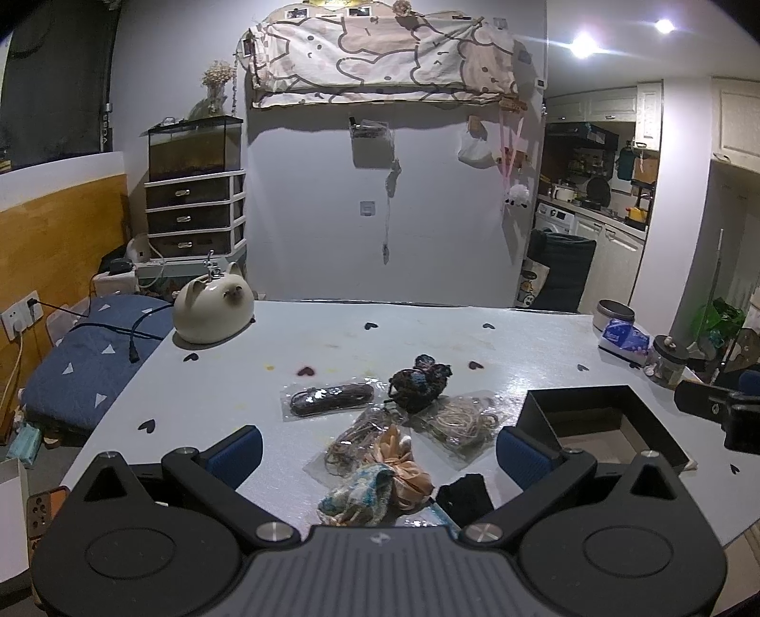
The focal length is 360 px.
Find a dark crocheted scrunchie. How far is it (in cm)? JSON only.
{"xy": [421, 382], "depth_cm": 46.8}
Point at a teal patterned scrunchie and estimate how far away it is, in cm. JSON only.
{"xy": [359, 491], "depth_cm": 30.2}
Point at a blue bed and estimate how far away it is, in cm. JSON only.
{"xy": [81, 361], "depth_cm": 67.2}
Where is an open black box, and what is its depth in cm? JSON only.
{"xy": [601, 427], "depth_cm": 46.7}
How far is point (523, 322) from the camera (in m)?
0.790
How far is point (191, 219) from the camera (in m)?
1.022
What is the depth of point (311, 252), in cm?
135.0
